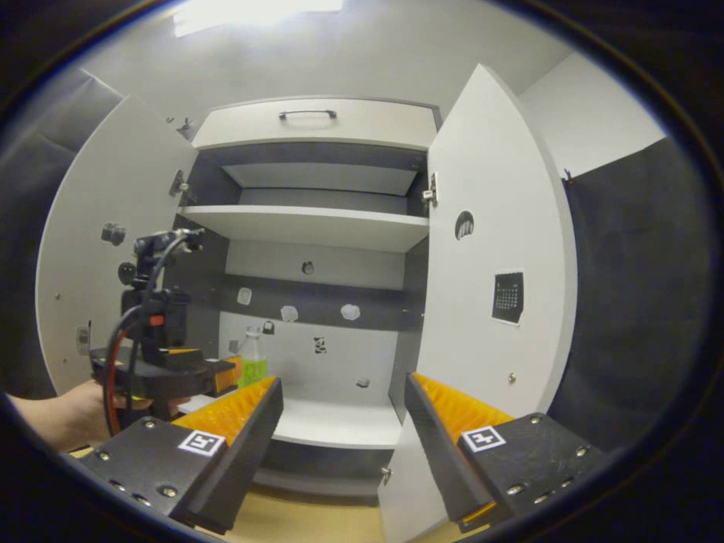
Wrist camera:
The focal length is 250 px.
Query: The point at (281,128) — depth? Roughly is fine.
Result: around 0.39 m
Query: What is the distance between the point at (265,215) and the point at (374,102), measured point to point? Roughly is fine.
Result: around 0.37 m
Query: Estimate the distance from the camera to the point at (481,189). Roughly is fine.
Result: around 0.22 m
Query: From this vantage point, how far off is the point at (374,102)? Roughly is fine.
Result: around 0.42 m
